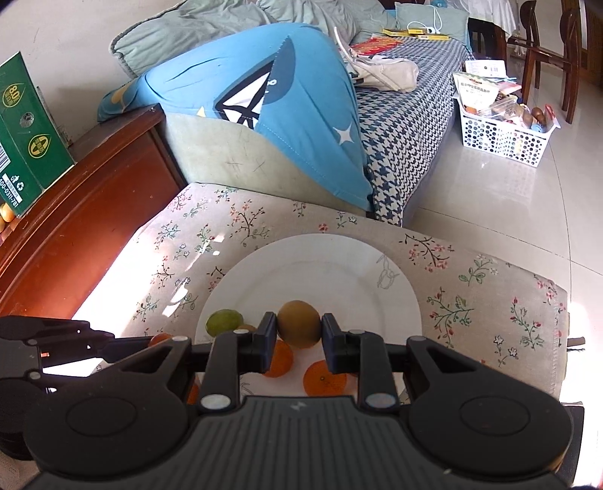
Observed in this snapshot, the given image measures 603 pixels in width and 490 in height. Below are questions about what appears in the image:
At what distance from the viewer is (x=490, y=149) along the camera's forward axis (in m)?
0.85

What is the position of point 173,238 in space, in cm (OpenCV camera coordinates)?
(-17.9, -2.2, 38.0)

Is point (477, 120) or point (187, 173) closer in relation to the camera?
point (187, 173)

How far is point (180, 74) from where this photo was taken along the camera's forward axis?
0.29 meters

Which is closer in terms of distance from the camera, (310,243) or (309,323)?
(309,323)

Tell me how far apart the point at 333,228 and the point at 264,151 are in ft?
0.41

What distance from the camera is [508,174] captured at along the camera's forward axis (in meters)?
0.79

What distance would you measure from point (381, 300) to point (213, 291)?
16.8 centimetres

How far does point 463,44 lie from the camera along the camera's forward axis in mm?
1005

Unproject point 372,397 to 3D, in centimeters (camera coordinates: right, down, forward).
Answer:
(1.8, 3.4, 5.9)

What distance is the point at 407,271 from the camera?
255 millimetres

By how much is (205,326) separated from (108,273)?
245mm

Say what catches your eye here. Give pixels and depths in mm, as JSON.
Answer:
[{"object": "plate", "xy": [339, 264], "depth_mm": 272}, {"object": "brownish kiwi", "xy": [299, 329], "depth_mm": 137}]

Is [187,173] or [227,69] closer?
[227,69]

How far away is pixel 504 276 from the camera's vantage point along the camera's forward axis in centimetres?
22.1

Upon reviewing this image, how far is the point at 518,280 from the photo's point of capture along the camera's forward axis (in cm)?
21.4

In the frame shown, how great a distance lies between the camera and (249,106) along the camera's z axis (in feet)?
0.90

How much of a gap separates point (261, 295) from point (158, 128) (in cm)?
34.4
